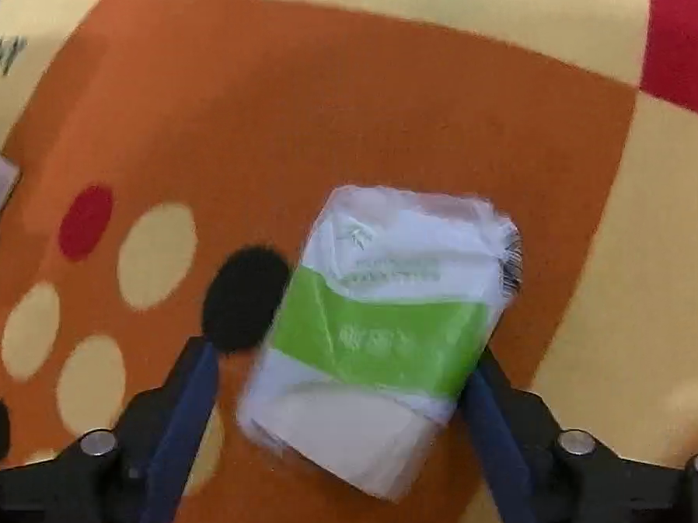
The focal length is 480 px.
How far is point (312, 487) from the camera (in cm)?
12.0
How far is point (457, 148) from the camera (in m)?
0.142
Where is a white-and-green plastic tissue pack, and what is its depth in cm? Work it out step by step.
Pixel: (387, 336)
Opposite edges: (289, 282), (474, 370)
Size in pixels = √((474 − 289)² + (370 − 282)²) = 205 px
True size ≈ 4.8 cm
Depth = focal length × true size ÷ size in pixels = 480 × 4.8 ÷ 205 = 11.2 cm
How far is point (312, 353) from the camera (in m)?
0.110
